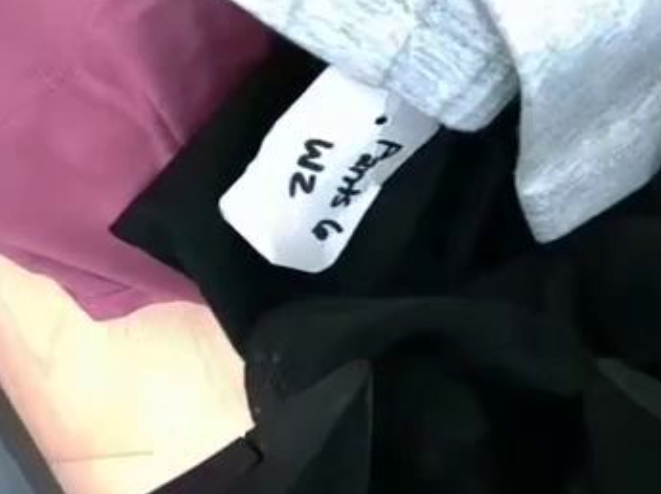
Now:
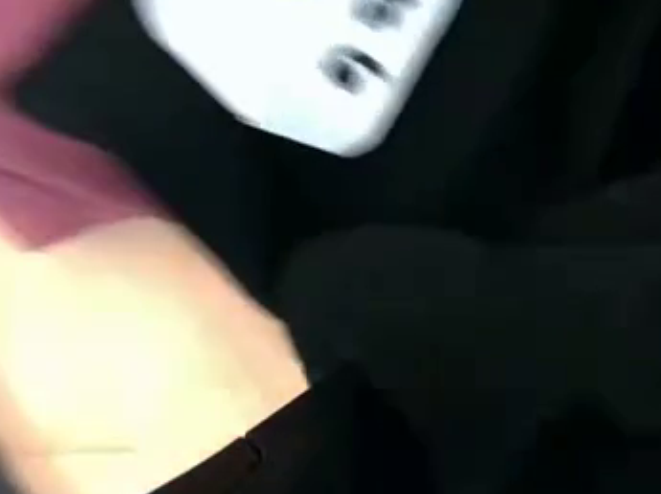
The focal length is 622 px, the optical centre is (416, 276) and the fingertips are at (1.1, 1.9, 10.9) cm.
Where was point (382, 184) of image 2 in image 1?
[337, 284]
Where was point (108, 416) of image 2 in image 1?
[135, 430]
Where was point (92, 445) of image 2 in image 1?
[121, 451]
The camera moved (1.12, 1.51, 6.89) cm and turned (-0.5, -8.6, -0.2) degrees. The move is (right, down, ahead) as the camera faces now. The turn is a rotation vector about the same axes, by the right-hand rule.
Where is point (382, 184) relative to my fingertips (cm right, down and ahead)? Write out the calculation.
Same point in image 1: (337, 284)
Lens distortion: small
With the camera's turn undone = (337, 284) rotated by (0.5, 8.6, 0.2) degrees = (431, 278)
Shift in y = 278 - 184 = 94 px
Pixels from centre = 278 - 276 = 2 px
Depth = (focal length * move down - pixels from centre * move ahead) / shift = (622 * 1.51 - 2 * 6.89) / 94 = (939.22 - 13.78) / 94 = 925.44 / 94 = 9.8 cm
Right of the camera = (x - centre x) * depth / focal length = (382 - 416) * 9.8 / 622 = -0.5 cm
Down from the camera = (y - centre y) * depth / focal length = (184 - 276) * 9.8 / 622 = -1.4 cm
From the fingertips = (right, down, depth) - fingertips = (-0.5, -1.4, 9.8) - (1.1, 1.9, 10.9) = (-1.6, -3.3, -1.1) cm
Would the fingertips close on that exact spot? no
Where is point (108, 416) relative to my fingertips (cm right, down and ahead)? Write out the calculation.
Same point in image 1: (135, 430)
Lens distortion: small
With the camera's turn undone = (135, 430) rotated by (0.5, 8.6, 0.2) degrees = (241, 415)
Shift in x = 241 - 108 = 133 px
Pixels from centre = 241 - 416 = -175 px
Depth = (focal length * move right - pixels from centre * move ahead) / shift = (622 * 1.12 - (-175) * 6.89) / 133 = (696.64 - (-1205.75)) / 133 = 1902.39 / 133 = 14.3 cm
Right of the camera = (x - centre x) * depth / focal length = (108 - 416) * 14.3 / 622 = -7.1 cm
Down from the camera = (y - centre y) * depth / focal length = (416 - 276) * 14.3 / 622 = 3.2 cm
From the fingertips = (right, down, depth) - fingertips = (-7.1, 3.2, 14.3) - (1.1, 1.9, 10.9) = (-8.2, 1.3, 3.4) cm
Would the fingertips close on that exact spot? no
